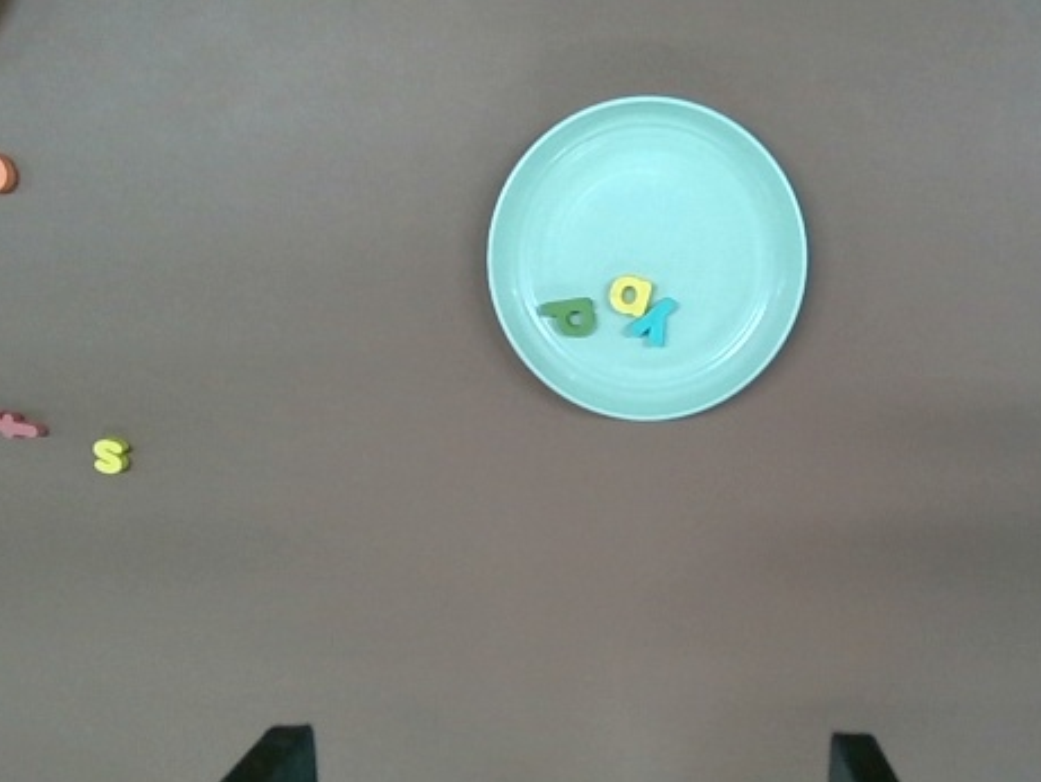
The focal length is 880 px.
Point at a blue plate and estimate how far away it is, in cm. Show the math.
Pixel: (650, 188)
Edges: (647, 98), (647, 420)
Size in pixels = 420 - 98 = 322 px
Physical size ≈ 19.7 cm
Distance from the camera = focal length · physical size / size in pixels = 880 · 19.7 / 322 = 53.8 cm
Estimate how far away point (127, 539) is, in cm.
62.2
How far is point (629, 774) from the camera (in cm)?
66.5
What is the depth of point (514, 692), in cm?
64.9
